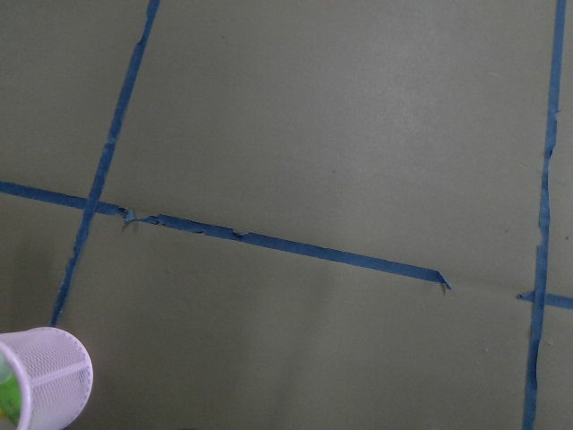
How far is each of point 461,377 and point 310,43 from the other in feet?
1.085

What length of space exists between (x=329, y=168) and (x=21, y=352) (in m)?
0.270

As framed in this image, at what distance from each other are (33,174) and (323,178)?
258mm

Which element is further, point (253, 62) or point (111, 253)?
point (253, 62)

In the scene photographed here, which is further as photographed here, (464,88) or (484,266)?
(464,88)

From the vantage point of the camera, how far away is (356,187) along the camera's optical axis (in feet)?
1.226

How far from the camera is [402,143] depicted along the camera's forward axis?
15.10 inches

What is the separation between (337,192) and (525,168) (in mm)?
177

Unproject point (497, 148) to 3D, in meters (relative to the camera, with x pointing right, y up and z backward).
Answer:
(0.195, 0.061, -0.385)

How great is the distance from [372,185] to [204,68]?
19.3 centimetres

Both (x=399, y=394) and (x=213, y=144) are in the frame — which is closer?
(x=399, y=394)

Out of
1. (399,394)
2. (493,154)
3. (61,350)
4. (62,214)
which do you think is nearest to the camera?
(61,350)

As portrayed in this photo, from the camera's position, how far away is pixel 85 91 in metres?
0.385

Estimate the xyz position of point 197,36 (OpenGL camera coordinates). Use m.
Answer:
(-0.087, 0.172, -0.400)

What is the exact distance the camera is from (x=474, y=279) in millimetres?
360

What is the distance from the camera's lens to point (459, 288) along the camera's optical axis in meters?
0.358

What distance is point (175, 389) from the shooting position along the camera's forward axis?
1.096 ft

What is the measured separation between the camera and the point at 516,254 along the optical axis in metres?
0.365

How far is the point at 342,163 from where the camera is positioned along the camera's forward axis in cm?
37.8

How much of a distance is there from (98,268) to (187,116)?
0.156 meters

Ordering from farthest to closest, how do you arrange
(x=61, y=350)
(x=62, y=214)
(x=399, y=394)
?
(x=62, y=214) > (x=399, y=394) > (x=61, y=350)

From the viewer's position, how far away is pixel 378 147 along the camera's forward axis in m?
0.382

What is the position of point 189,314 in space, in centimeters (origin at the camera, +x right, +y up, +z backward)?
(-8.2, -8.5, -34.6)
